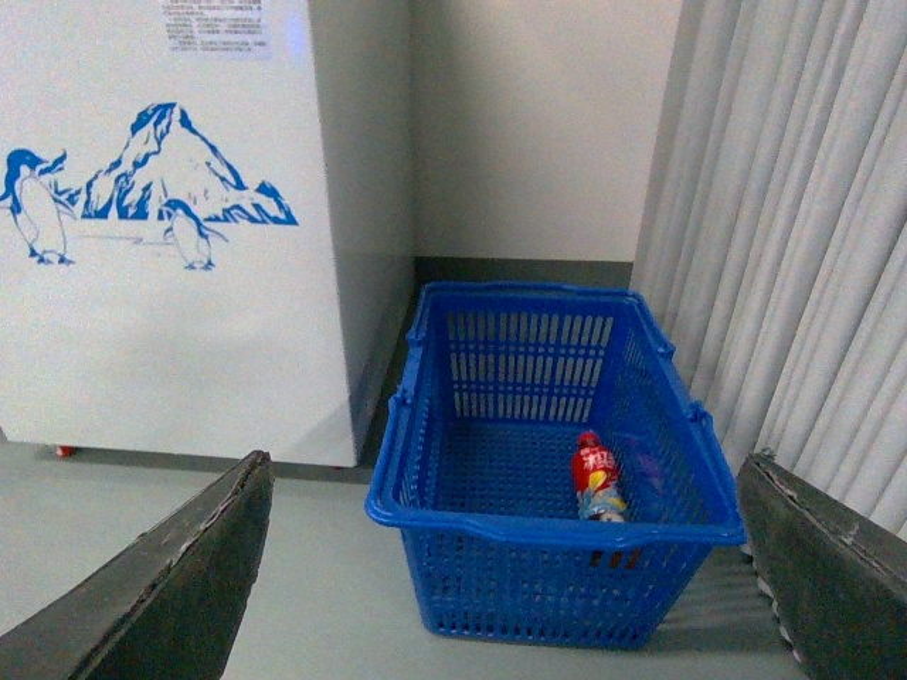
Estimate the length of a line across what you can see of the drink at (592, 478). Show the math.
Real size ≈ 5.8 cm
Edges: (574, 482), (617, 474)
Size in pixels = √((617 - 574)² + (482 - 474)²) = 44 px
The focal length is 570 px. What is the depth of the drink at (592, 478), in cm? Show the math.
Depth = focal length × real size / size in pixels = 570 × 5.8 / 44 = 75.1 cm
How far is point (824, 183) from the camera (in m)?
0.517
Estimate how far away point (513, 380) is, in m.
0.865
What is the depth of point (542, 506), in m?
0.769
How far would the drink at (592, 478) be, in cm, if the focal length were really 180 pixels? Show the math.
Depth = focal length × real size / size in pixels = 180 × 5.8 / 44 = 23.7 cm
